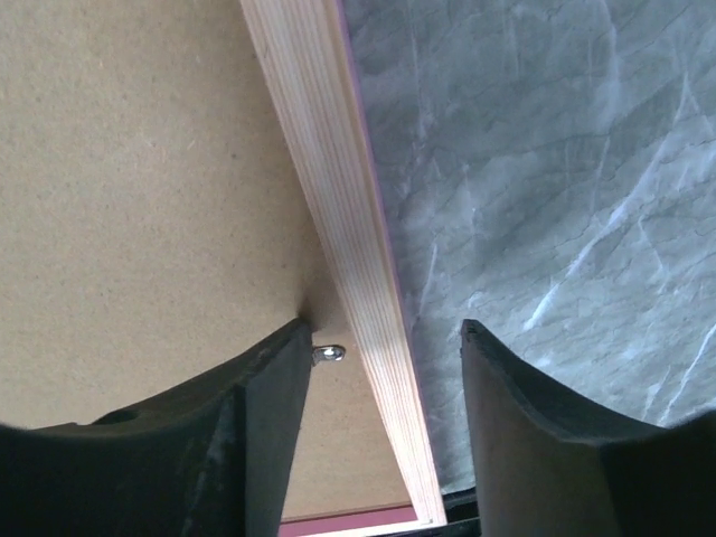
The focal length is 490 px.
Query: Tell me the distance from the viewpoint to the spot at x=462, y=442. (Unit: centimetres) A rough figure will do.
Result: 24 cm
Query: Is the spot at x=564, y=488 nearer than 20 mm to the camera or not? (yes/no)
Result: no
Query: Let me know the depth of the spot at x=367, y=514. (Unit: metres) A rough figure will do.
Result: 0.26 m
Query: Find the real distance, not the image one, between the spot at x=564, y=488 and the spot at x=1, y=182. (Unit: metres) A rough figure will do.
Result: 0.13 m
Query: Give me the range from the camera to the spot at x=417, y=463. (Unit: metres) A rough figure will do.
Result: 0.21 m
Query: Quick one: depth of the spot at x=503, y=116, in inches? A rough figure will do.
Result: 5 in
